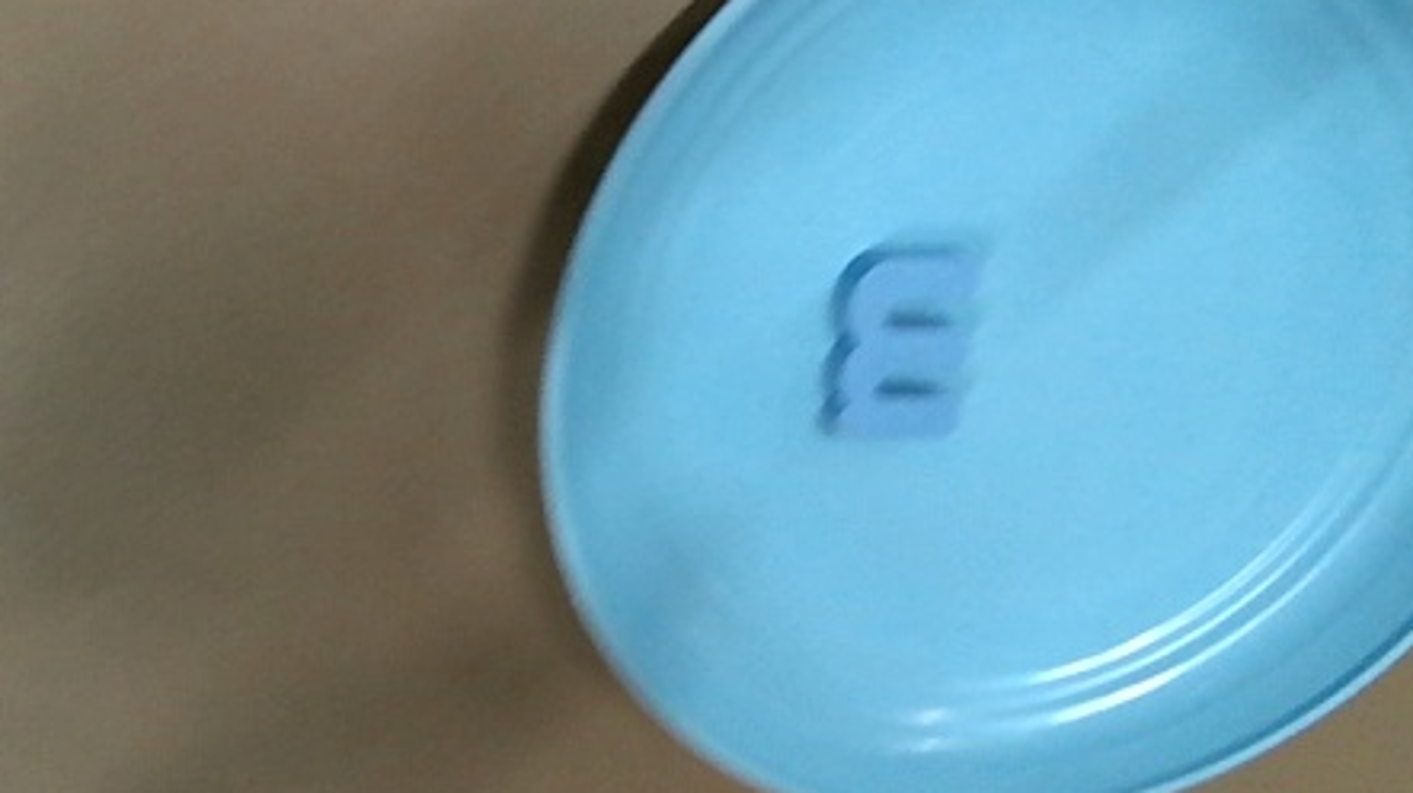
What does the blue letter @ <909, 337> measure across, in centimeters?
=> 2.4 cm or so.
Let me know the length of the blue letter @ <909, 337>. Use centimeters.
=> Somewhere around 3.7 cm.
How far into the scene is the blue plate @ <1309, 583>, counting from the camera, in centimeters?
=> Roughly 25.8 cm.
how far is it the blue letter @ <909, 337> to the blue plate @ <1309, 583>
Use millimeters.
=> My estimate is 111 mm.
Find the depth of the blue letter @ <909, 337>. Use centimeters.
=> Close to 22.7 cm.
